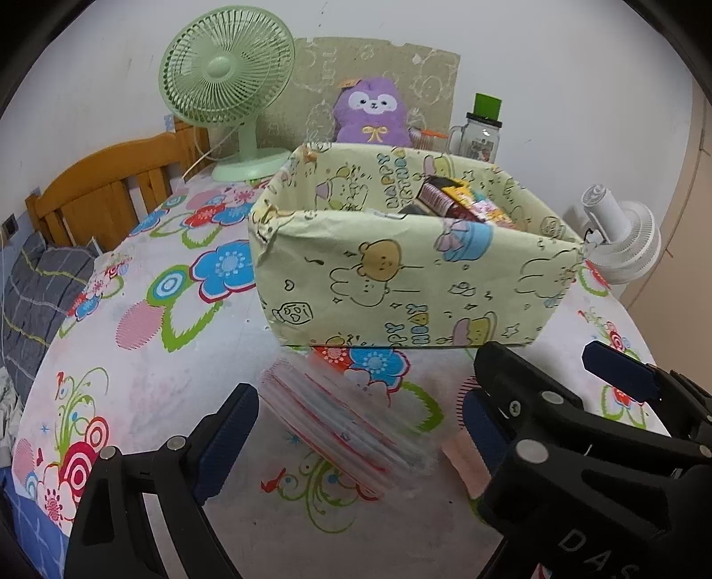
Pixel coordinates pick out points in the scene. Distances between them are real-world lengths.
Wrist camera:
line length the point at (474, 346) to the point at (491, 213): 3.9 in
closer to camera (the point at (474, 346) vs the point at (259, 212)): the point at (259, 212)
far object the point at (323, 271) vs the point at (234, 342): the point at (234, 342)
Distance (the point at (259, 212), the point at (264, 145)): 22.0 in
depth reading for the point at (491, 213): 6.8 in
the point at (264, 145) depth value: 20.4 in
viewer distance to the point at (438, 335): 6.7 in
distance from the point at (323, 271) to the point at (234, 342): 3.9 in
